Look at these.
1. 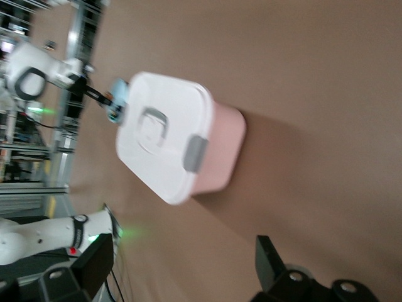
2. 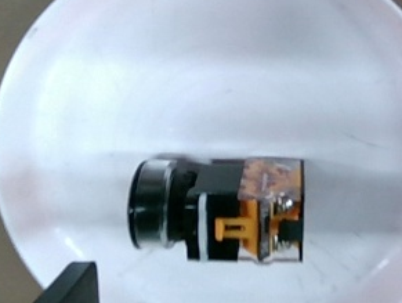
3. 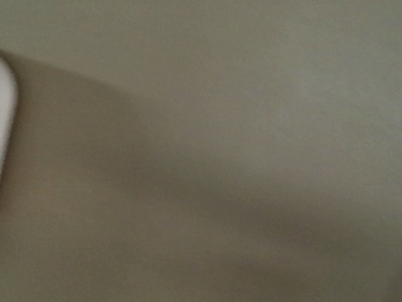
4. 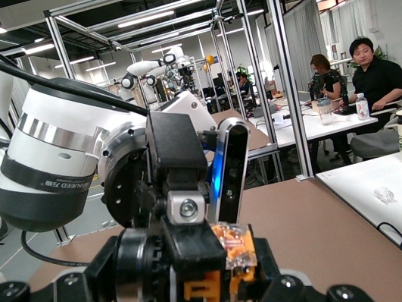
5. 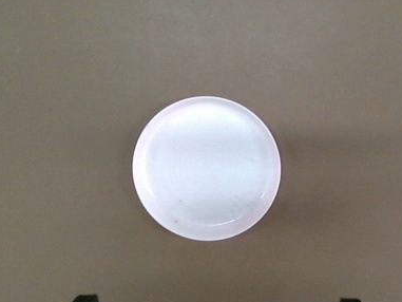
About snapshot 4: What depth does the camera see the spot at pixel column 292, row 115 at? Approximately 49.7 inches.
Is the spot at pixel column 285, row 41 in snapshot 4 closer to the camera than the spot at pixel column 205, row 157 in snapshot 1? No.
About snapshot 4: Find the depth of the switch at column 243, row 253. Approximately 5.1 inches.
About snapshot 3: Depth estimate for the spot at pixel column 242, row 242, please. Approximately 17.7 inches.
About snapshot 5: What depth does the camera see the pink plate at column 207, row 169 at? Approximately 20.8 inches.
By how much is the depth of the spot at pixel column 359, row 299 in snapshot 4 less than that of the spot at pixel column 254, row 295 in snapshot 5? 17.6 inches.
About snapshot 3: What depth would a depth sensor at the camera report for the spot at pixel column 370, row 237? Approximately 16.6 inches.
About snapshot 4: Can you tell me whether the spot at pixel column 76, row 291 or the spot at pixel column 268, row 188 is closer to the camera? The spot at pixel column 76, row 291.
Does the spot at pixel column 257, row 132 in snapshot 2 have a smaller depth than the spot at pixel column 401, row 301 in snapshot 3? Yes.
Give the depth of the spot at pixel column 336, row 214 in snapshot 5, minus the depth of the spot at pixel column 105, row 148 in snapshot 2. 11.4 inches.
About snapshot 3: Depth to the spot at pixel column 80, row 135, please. Approximately 19.0 inches.
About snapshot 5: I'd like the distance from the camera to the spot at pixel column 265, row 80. Approximately 19.9 inches.
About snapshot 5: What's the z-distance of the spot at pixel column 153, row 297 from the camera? Approximately 22.1 inches.
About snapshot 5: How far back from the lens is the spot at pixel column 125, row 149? Approximately 21.1 inches.
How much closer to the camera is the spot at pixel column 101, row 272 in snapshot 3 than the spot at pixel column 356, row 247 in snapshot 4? 11.3 inches.
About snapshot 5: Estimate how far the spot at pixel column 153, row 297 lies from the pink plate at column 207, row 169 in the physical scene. Approximately 7.6 inches.
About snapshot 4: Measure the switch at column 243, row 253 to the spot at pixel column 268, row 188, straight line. Approximately 47.0 inches.
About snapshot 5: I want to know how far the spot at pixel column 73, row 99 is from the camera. Approximately 20.9 inches.
